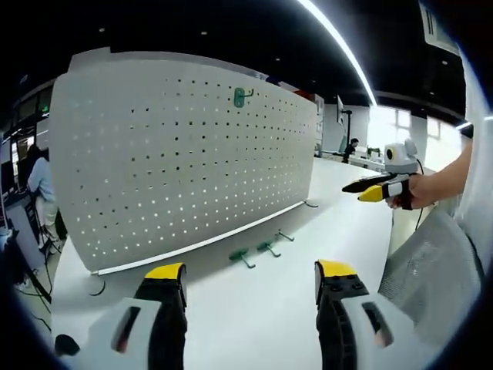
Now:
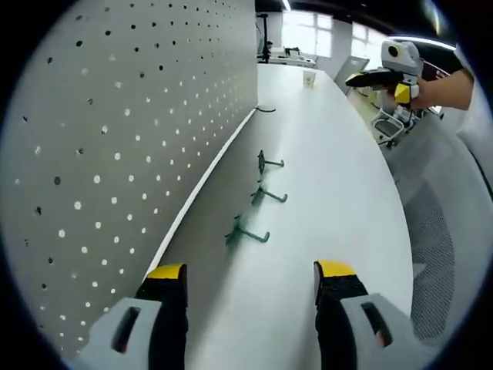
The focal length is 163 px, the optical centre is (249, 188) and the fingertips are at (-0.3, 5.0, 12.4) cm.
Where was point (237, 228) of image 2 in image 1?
[240, 256]
